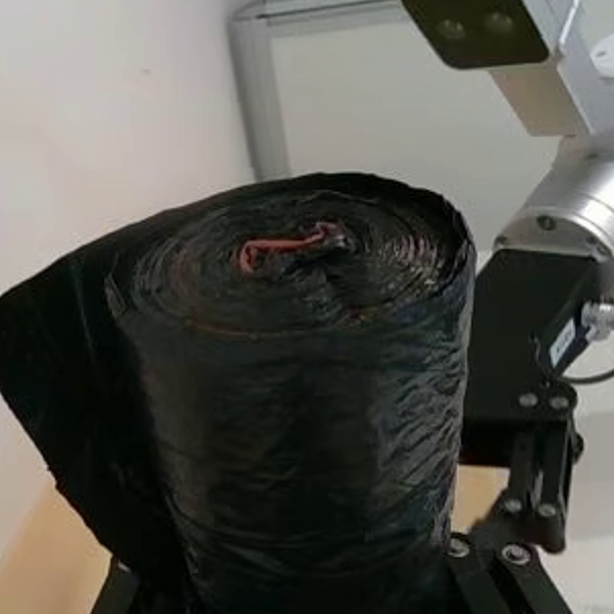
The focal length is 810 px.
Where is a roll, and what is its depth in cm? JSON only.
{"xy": [296, 417], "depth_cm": 9.1}
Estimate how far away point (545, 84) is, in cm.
28.2
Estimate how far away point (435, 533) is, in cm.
11.8
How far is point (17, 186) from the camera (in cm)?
46.5
